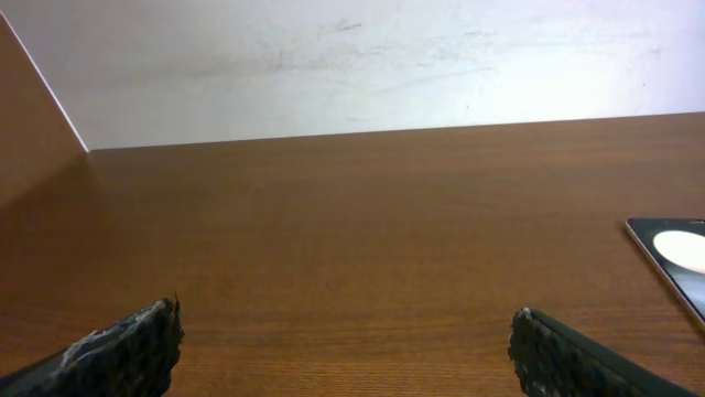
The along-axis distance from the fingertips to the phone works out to 21cm.
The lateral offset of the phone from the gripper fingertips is 30cm right.
